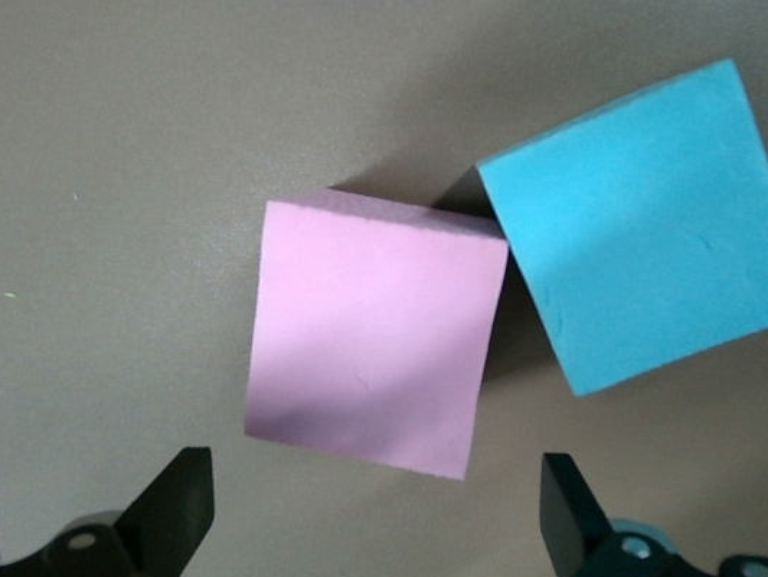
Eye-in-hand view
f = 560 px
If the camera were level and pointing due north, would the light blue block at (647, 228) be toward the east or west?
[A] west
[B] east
[B] east
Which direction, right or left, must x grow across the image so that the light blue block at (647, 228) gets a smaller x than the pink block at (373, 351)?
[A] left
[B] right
[A] left
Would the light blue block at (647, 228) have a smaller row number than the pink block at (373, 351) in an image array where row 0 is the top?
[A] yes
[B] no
[A] yes
